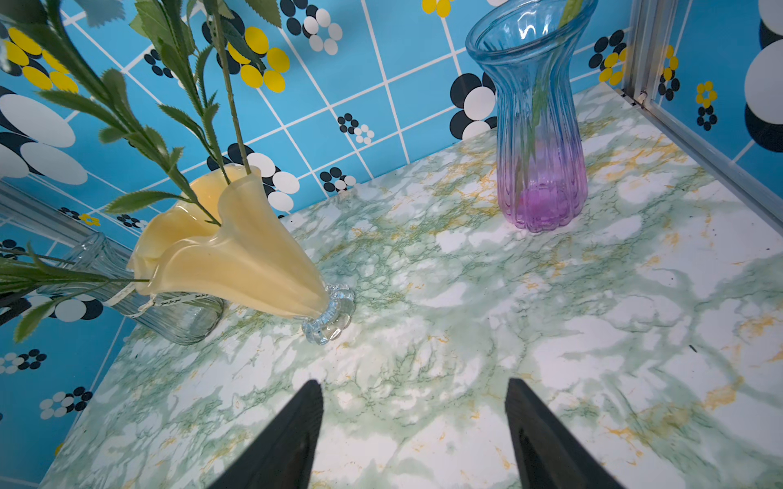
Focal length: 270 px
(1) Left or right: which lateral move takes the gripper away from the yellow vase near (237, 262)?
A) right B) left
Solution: A)
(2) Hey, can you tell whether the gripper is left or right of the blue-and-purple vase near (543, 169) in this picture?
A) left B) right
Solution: A)
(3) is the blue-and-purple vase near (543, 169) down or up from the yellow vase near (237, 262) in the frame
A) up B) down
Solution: A)
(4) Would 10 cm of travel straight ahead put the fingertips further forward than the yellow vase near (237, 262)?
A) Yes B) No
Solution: B)
